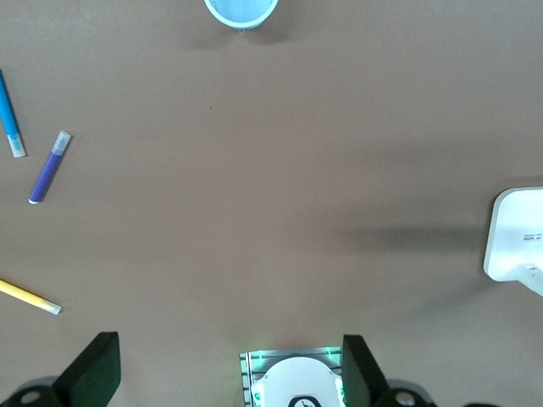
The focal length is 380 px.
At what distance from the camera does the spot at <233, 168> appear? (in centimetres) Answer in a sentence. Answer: From the lens, the spot at <233, 168> is about 59.6 cm away.
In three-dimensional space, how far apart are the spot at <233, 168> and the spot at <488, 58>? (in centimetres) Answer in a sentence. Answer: The distance of the spot at <233, 168> from the spot at <488, 58> is about 40.6 cm.
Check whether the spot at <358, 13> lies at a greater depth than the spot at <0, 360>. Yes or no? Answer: no
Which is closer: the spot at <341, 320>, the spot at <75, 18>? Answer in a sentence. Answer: In the depth comparison of the spot at <341, 320> and the spot at <75, 18>, the closer one is the spot at <75, 18>.
